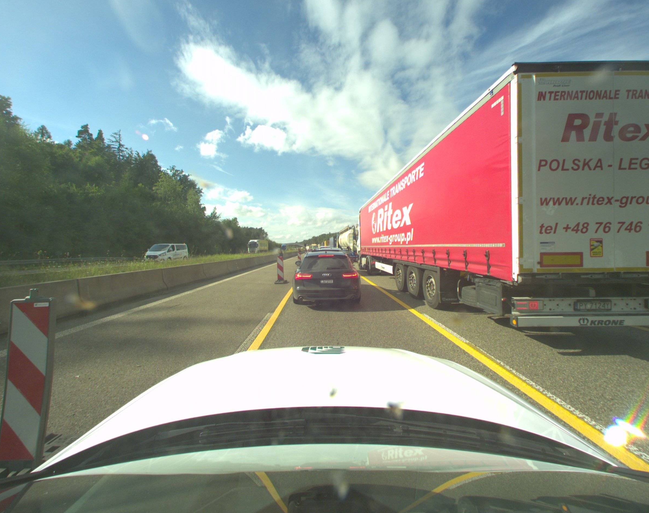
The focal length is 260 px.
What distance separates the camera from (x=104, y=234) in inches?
1293

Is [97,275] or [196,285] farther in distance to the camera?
[196,285]

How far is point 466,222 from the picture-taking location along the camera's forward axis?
480 centimetres

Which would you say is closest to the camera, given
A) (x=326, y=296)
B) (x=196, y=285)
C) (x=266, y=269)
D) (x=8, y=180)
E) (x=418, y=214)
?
(x=326, y=296)

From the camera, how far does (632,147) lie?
346 centimetres

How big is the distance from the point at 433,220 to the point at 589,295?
290 cm

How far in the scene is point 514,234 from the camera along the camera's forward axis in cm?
365

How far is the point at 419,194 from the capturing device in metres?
6.95

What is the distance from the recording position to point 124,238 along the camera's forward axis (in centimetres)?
3743

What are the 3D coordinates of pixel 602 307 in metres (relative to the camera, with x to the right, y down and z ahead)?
(3.92, 0.71, 3.82)

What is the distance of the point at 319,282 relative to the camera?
6602 millimetres

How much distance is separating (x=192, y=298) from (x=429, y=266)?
278 inches

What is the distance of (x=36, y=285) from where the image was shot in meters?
5.64

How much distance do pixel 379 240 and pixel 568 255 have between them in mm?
8427

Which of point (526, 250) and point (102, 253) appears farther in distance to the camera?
point (102, 253)

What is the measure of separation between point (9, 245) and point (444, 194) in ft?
118

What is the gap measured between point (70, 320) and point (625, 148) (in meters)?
10.5

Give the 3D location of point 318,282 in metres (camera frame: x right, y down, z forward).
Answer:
(-0.15, 0.62, 6.61)

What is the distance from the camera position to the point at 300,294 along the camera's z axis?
21.6 feet

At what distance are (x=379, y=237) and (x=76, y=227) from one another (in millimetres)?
37851

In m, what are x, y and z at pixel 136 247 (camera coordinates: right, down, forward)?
(-28.17, -1.36, 38.89)

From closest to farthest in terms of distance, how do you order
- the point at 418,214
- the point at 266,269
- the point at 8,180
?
the point at 418,214, the point at 266,269, the point at 8,180

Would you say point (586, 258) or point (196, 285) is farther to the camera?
point (196, 285)
